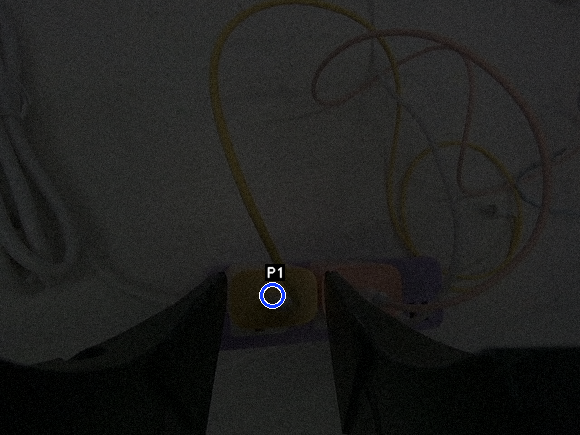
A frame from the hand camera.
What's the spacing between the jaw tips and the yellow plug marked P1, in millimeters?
I'd put it at 16 mm.
